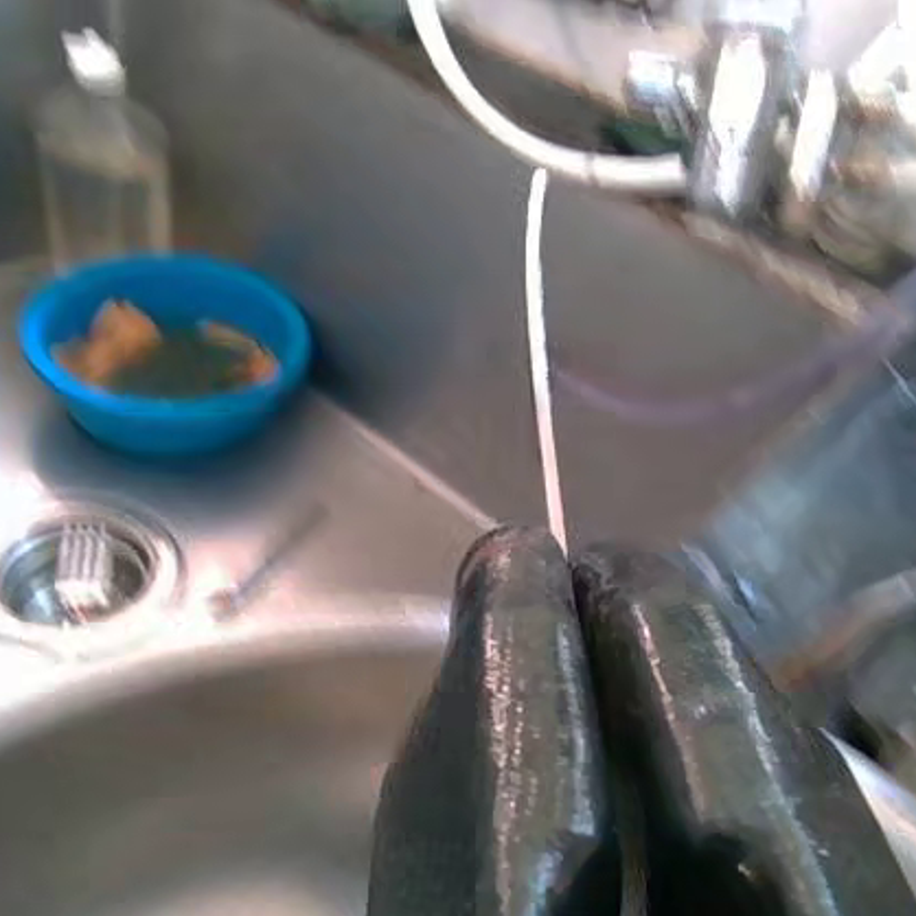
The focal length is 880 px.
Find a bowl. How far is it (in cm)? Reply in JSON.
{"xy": [180, 288], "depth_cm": 58.9}
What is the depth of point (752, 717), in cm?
6.4
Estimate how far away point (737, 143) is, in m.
0.23
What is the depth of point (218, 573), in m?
0.49
